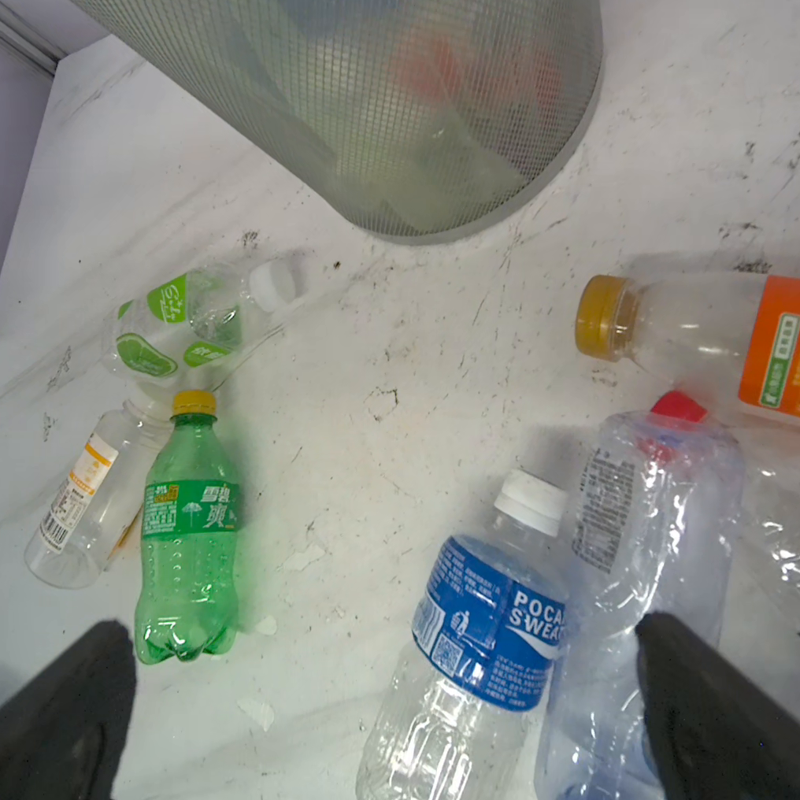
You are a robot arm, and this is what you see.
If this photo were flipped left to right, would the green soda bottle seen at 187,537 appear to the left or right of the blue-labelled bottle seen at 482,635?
Right.

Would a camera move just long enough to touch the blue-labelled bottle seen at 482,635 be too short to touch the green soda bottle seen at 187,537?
Yes.

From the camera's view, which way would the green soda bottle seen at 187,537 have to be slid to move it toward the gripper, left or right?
Right.

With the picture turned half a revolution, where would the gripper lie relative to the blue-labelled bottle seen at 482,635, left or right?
Right.

